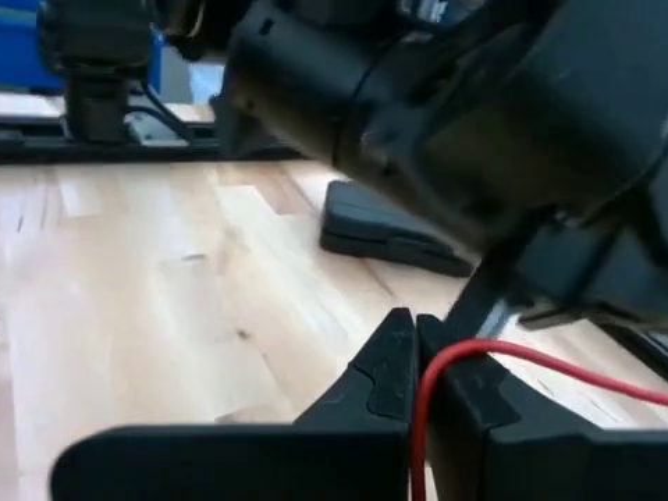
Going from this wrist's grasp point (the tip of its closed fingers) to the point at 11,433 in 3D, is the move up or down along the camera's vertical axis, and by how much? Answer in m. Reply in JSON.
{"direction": "down", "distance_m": 0.072}

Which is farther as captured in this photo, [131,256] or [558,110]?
[131,256]

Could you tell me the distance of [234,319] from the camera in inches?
13.11

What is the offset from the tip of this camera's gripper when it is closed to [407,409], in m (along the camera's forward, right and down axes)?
(-0.046, -0.010, 0.003)

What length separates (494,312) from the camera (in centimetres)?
14.0

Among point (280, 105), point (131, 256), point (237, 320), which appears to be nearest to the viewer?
point (280, 105)

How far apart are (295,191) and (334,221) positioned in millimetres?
121

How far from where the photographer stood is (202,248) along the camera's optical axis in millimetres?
394

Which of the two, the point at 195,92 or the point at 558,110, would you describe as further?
the point at 195,92

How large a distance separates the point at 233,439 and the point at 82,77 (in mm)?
482

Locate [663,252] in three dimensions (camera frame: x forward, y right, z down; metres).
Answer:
(0.135, 0.106, 0.001)

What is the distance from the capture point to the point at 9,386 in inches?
10.14

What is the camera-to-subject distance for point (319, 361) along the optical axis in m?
0.32

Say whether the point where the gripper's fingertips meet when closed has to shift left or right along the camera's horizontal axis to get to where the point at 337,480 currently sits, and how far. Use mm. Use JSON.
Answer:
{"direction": "left", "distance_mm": 20}

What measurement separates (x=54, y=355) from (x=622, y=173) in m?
0.30

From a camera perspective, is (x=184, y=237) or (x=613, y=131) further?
(x=184, y=237)

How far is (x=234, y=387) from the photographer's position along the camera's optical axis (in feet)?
0.93

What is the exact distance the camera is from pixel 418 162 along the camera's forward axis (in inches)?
5.24

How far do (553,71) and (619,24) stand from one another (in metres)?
0.02

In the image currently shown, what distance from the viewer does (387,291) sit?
39.7 centimetres

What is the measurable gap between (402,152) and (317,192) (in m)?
0.39

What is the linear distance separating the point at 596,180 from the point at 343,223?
1.088ft

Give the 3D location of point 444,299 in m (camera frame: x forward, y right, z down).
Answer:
(0.405, 0.102, 0.045)

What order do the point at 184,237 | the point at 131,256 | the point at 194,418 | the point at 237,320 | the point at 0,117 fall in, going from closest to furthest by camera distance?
the point at 194,418, the point at 237,320, the point at 131,256, the point at 184,237, the point at 0,117

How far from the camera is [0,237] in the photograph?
355 mm

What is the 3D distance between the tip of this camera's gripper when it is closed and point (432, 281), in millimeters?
325

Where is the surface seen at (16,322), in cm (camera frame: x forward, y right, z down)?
(29.4, -19.6, 4.4)
